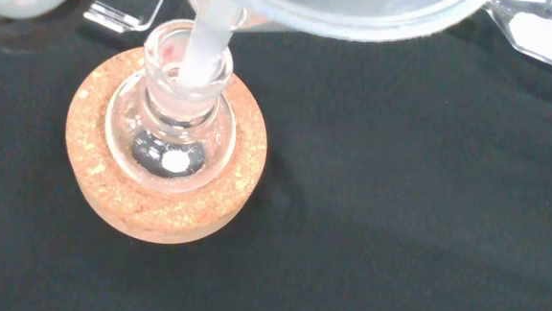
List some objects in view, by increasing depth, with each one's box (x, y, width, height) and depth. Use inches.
- clear glass flask: [105, 20, 131, 173], 8.4 in
- cork ring stand: [66, 48, 201, 196], 8.8 in

